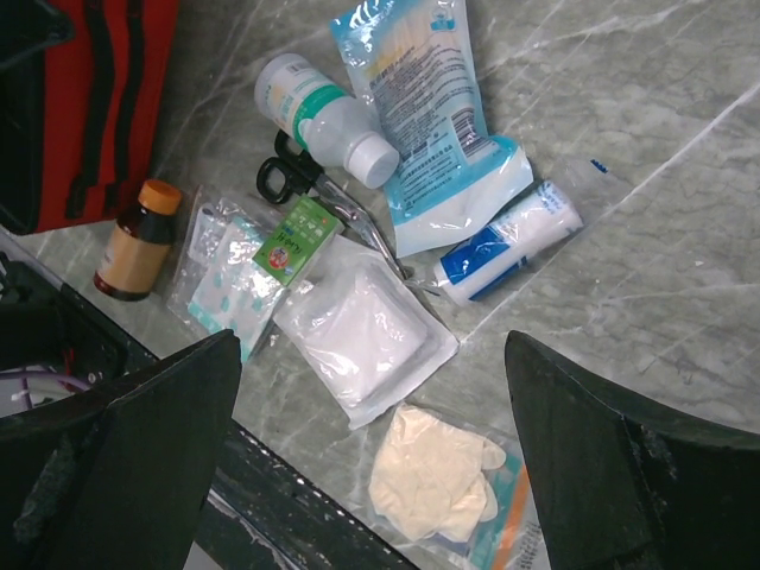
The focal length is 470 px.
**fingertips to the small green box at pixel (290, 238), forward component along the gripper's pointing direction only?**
14.4 cm

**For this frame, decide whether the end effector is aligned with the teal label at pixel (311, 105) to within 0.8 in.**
No

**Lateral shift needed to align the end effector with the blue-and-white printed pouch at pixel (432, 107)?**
2.9 cm right

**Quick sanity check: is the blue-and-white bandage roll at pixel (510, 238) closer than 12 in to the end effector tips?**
Yes

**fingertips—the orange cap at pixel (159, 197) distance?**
29.5 cm

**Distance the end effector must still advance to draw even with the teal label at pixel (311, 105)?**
18.2 cm

